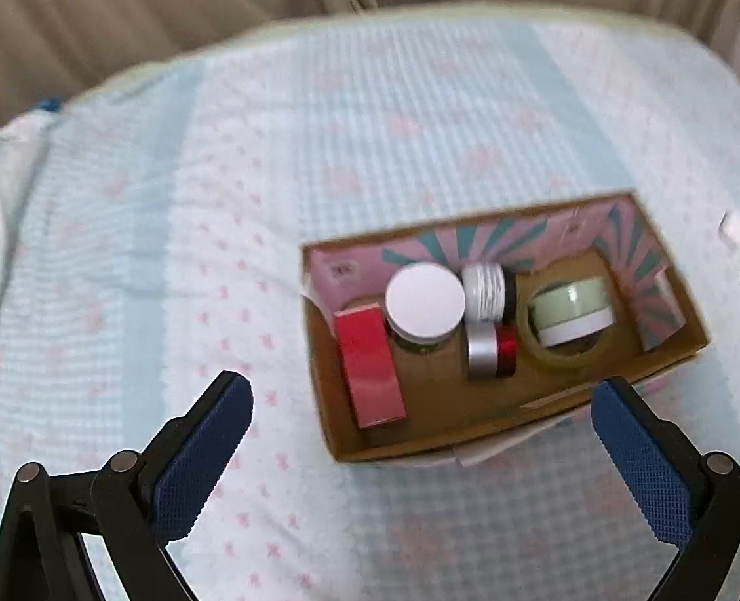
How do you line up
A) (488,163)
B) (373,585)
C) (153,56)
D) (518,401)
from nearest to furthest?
1. (373,585)
2. (518,401)
3. (488,163)
4. (153,56)

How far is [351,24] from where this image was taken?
0.627m

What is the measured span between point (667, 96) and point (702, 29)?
0.528m

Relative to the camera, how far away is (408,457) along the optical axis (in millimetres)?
254

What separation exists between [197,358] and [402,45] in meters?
0.559

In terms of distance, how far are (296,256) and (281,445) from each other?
0.620 feet

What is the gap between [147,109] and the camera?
59.5cm

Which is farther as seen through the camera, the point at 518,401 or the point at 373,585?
the point at 518,401

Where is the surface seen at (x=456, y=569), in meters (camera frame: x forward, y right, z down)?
(0.268, 0.061, 0.218)

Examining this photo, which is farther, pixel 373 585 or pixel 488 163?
pixel 488 163

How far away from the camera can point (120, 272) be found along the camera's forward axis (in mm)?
437

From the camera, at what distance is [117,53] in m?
0.545

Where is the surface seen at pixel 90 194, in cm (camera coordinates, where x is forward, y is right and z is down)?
(51.3, -45.0, -15.3)

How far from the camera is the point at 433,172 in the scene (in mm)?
438

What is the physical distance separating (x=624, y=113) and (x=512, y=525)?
1.807 feet

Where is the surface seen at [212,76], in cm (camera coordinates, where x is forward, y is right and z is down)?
(60.7, -29.8, -39.0)

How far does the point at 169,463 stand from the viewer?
0.072m

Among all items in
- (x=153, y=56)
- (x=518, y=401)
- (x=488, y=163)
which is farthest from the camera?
(x=153, y=56)

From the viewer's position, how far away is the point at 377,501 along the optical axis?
0.306m

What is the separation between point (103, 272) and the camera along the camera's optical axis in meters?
0.442

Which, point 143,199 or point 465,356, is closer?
point 465,356

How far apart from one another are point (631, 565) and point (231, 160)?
0.630m

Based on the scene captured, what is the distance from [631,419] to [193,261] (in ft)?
1.454
